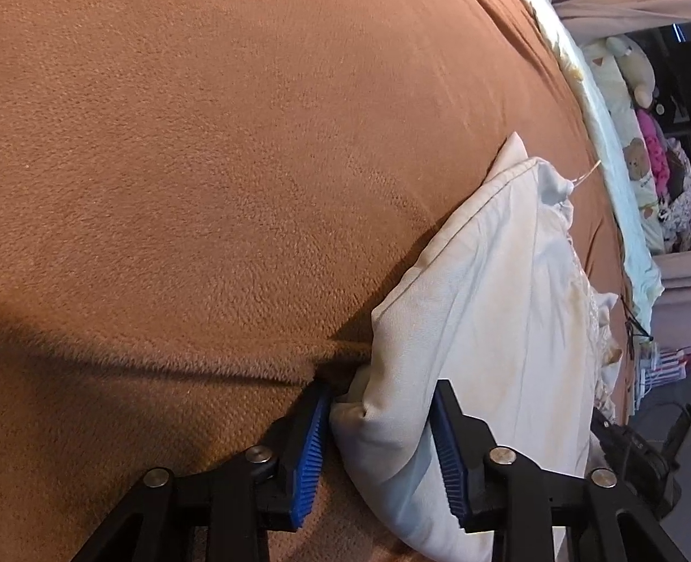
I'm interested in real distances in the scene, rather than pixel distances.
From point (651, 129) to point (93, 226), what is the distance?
5.792 ft

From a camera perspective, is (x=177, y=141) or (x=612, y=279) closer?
(x=177, y=141)

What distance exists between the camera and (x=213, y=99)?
3.69 inches

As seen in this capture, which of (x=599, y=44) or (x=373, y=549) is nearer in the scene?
(x=373, y=549)

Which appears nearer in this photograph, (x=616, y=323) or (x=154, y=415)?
(x=154, y=415)

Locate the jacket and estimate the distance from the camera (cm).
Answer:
(494, 313), 15.0 cm

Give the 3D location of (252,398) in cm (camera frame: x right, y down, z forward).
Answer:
(-2.7, 3.3, 9.3)

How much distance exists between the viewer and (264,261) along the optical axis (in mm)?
101

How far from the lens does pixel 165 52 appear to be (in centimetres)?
8.3

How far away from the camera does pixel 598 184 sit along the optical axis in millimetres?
572

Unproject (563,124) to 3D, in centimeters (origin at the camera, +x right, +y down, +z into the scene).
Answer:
(33.6, -25.3, 43.0)

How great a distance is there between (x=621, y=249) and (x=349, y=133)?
88.0cm

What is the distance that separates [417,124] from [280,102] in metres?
0.080

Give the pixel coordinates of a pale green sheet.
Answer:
(612, 143)

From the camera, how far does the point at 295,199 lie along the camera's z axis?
0.111 m

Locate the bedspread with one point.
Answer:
(205, 160)

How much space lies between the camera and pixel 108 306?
71mm

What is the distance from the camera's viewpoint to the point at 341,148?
0.126 m

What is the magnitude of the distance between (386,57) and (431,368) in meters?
0.152

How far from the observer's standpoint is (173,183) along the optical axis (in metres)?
0.085
